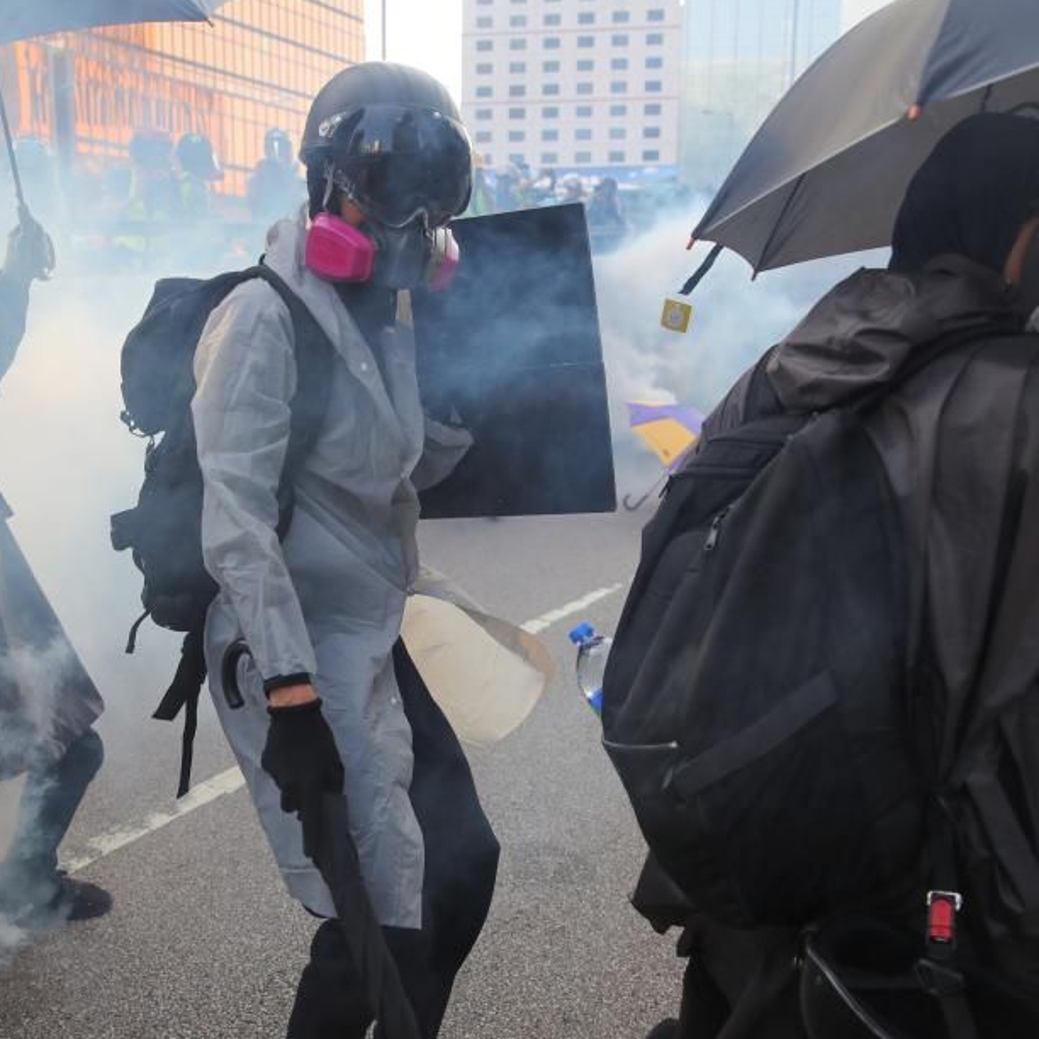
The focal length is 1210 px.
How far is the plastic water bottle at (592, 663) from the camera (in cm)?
222.5
